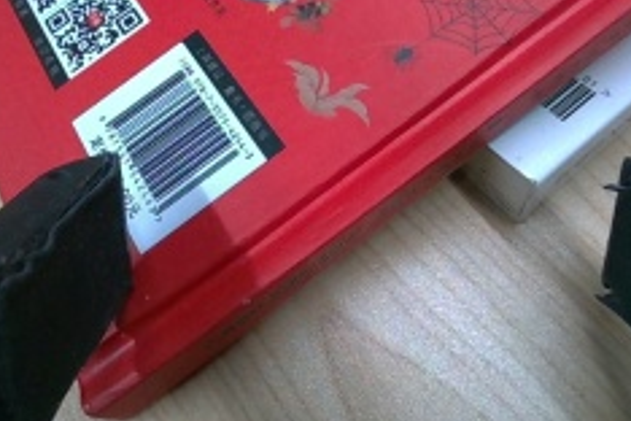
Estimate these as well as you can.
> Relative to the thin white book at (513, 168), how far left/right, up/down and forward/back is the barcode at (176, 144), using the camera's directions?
left: 2.3in, up: 0.2in, back: 0.5in
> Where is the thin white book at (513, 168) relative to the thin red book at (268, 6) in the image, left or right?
right
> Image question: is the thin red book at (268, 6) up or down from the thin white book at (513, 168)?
up
